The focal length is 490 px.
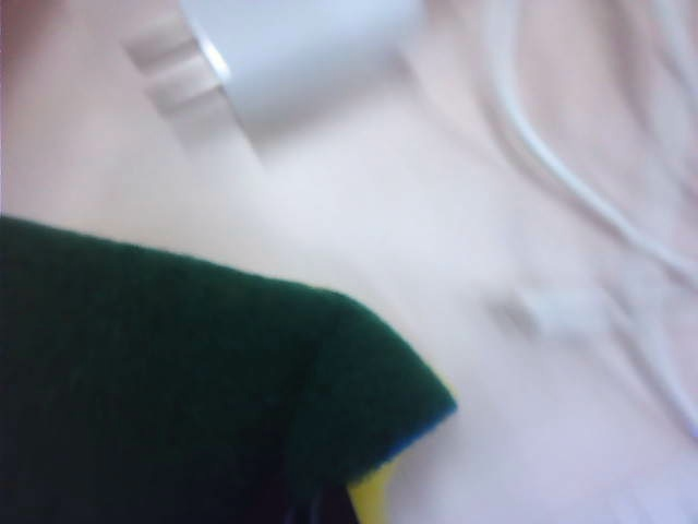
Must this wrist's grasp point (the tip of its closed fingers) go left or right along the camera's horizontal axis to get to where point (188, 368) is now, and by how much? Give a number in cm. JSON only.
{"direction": "left", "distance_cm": 3.0}

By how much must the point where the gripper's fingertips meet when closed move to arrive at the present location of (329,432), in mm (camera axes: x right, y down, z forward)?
(3, -3, 8)

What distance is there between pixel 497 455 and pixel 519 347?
2.7 cm

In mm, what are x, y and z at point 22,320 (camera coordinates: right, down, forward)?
(-79, 13, 116)

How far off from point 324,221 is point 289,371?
0.04 meters

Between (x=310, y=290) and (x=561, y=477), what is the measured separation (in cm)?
7.8

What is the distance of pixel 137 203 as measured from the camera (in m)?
0.12

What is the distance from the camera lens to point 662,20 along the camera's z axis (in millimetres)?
133

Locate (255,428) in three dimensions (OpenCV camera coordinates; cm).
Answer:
(-2.3, 3.8, 11.3)

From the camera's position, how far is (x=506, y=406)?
12.5 cm

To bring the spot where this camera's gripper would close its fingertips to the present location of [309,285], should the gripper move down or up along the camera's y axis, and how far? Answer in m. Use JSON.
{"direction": "up", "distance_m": 0.032}

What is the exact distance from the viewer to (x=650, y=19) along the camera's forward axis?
0.436ft

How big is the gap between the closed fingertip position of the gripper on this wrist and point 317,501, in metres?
0.02

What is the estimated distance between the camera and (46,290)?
0.12 metres

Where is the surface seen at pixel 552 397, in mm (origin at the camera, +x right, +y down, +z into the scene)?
(49, 34, 126)

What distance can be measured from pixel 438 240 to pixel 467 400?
0.134ft

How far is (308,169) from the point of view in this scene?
12.7 cm

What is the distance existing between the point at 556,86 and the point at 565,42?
0.041ft

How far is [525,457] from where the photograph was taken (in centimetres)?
12.5

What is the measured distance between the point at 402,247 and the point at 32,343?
9.1cm

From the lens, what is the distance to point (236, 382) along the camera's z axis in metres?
0.12

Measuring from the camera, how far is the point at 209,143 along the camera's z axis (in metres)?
0.13
